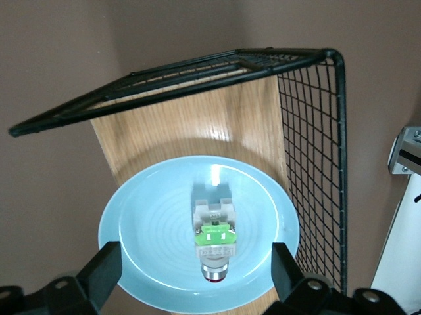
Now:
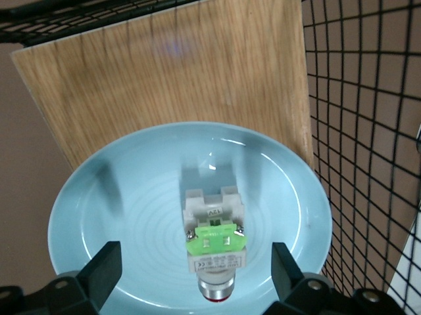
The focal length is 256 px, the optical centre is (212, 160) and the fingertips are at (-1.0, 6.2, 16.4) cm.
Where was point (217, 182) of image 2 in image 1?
[218, 195]
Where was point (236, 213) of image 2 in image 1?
[230, 217]
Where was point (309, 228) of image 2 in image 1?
[284, 231]
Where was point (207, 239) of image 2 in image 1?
[209, 234]
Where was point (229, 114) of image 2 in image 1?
[228, 148]
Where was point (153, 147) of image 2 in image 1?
[174, 170]
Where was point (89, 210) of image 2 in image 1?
[125, 213]
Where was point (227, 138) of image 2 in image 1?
[226, 165]
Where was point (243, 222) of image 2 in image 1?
[235, 224]
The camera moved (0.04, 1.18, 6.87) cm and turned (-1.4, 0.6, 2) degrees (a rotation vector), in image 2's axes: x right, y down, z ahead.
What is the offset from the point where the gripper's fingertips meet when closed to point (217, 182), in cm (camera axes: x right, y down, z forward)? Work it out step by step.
In image 1: (218, 195)
Lens distortion: small
Corrected for the turn = (218, 195) rotated by (1.4, -0.6, -2) degrees = (216, 188)
Parallax in y = 188 - 182 = 6 px, too small to triangulate
Estimated depth ≈ 16.6 cm
Right of the camera = (x - centre x) · depth / focal length = (217 - 212) · 16.6 / 256 = 0.3 cm
Down from the camera = (y - centre y) · depth / focal length = (182 - 160) · 16.6 / 256 = 1.4 cm
From the fingertips = (right, down, depth) - fingertips = (0.3, 1.4, 16.6) - (-1.0, 6.2, 16.4) = (1.3, -4.8, 0.2) cm
If I closed now, would that point be between the fingertips? no
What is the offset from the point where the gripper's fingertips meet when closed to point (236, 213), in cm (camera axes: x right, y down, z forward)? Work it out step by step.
In image 1: (230, 217)
Lens distortion: small
Corrected for the turn = (230, 217) rotated by (1.4, -0.6, -2) degrees = (229, 210)
Parallax in x = 229 - 236 = -7 px, too small to triangulate
Estimated depth ≈ 15.6 cm
Right of the camera = (x - centre x) · depth / focal length = (236 - 212) · 15.6 / 256 = 1.5 cm
Down from the camera = (y - centre y) · depth / focal length = (213 - 160) · 15.6 / 256 = 3.2 cm
From the fingertips = (right, down, depth) - fingertips = (1.5, 3.2, 15.6) - (-1.0, 6.2, 16.4) = (2.5, -3.0, -0.8) cm
If I closed now, would that point be between the fingertips? no
